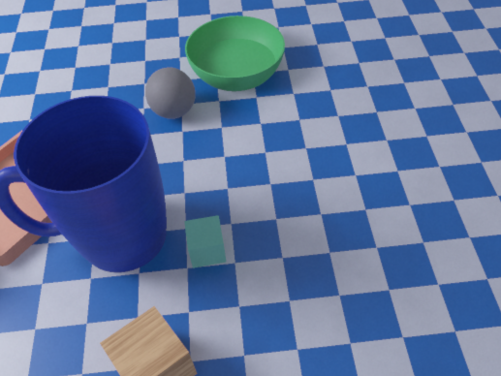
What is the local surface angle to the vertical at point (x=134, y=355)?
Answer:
90°
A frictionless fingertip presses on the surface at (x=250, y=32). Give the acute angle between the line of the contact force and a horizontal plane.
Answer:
26°
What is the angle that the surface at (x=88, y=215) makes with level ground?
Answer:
89°
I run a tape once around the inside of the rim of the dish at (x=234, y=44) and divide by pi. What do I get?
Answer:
8.9 centimeters
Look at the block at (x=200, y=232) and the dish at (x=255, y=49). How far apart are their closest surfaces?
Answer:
14.8 centimeters
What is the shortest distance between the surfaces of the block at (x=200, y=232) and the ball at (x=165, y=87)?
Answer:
11.7 centimeters
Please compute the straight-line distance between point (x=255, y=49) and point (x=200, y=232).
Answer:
23.0 centimeters
